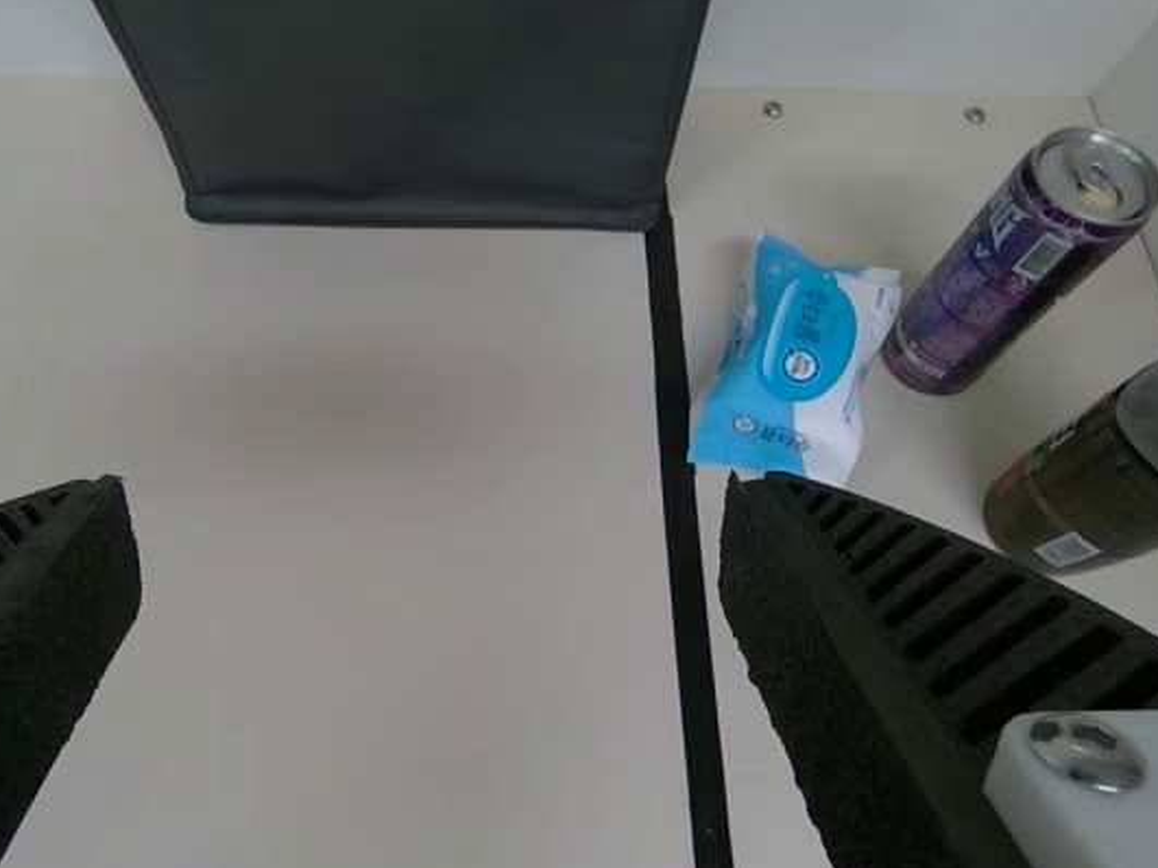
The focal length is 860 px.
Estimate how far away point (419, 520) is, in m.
0.46
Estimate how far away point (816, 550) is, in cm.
9.4
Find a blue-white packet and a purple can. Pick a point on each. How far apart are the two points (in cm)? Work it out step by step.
Blue-white packet: at (810, 326), depth ≈ 44.9 cm
Purple can: at (1082, 193), depth ≈ 36.9 cm
Offset across the image ≈ 10.2 cm
Depth offset = 44.9 - 36.9 = 8.0 cm
Distance = √(offset across the image² + depth offset²) = √(10.2² + 8.0²) = 13.0 cm
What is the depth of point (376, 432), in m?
0.48
